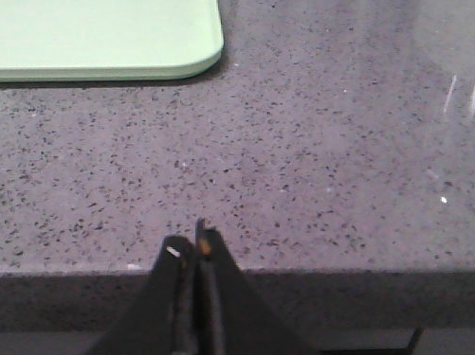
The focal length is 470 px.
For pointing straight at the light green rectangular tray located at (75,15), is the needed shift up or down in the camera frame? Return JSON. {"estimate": "up"}
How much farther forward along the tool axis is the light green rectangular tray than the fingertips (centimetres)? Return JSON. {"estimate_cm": 27.6}
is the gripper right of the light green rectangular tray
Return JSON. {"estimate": true}
